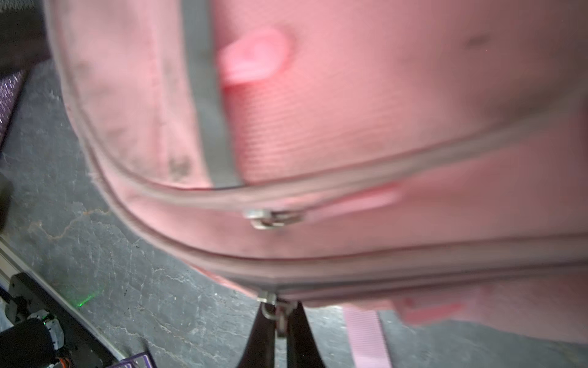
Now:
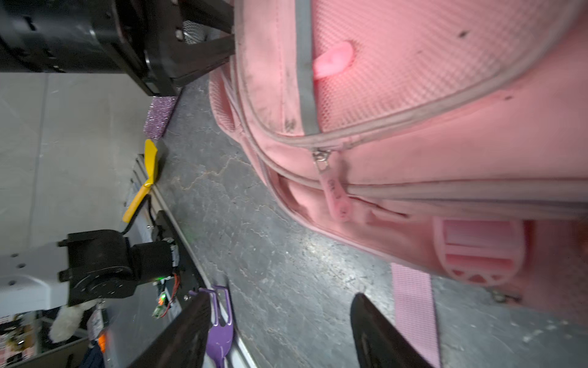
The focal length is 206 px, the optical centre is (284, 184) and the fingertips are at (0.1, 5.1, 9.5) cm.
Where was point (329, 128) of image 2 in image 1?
[258, 176]
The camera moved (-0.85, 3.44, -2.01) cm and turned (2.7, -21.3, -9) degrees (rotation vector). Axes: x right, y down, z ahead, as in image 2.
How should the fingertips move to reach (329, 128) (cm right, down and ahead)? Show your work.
Same point in image 1: (258, 176)
Lens distortion: small
Without the rotation = (258, 176) rotated by (-2.7, 21.3, 9) degrees = (336, 188)
Disparity in y = 188 − 128 = 60 px
Pixels from centre = 188 − 184 = 4 px
Depth = (focal length × move down − pixels from centre × move ahead) ÷ disparity = (206 × 3.44 − 4 × (-2.01)) ÷ 60 = (708.64 − (-8.04)) ÷ 60 = 716.68 ÷ 60 = 11.9 cm
Right of the camera ≈ 2.6 cm
Down from the camera ≈ -3.0 cm
Offset = (right, down, depth) − fingertips = (2.6, -3.0, 11.9) − (0.1, 5.1, 9.5) = (2.5, -8.1, 2.4) cm
Would closing now pinch that exact spot? no
